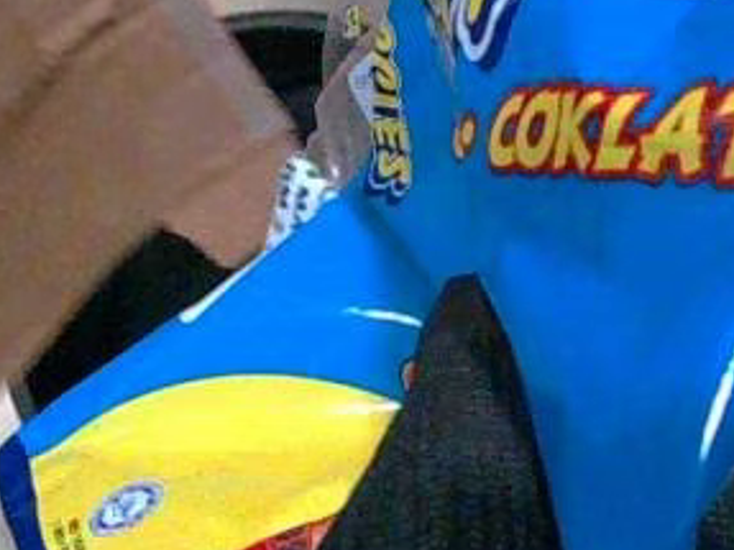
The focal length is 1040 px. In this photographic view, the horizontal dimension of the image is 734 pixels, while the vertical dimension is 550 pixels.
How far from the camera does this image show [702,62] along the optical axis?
2.38 inches

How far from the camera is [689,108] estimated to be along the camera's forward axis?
0.060 m

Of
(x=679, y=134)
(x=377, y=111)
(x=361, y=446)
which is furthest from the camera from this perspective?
(x=377, y=111)

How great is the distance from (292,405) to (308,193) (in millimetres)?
34

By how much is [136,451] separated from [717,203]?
0.082 m

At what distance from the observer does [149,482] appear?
0.117m

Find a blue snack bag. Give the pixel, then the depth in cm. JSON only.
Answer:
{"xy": [679, 72], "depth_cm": 6.1}

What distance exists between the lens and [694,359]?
5.9cm

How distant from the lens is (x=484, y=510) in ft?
0.204

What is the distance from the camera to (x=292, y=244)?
0.428ft

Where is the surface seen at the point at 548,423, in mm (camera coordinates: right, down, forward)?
(12, 10, 68)

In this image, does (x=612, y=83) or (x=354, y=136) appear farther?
(x=354, y=136)

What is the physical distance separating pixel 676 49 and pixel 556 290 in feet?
0.057

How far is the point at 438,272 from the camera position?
0.115m

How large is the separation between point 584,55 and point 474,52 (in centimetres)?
1.6

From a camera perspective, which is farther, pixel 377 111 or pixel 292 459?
pixel 377 111

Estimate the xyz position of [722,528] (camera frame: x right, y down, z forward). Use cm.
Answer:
(2.2, 1.6, 6.2)

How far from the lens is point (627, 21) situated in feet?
0.215
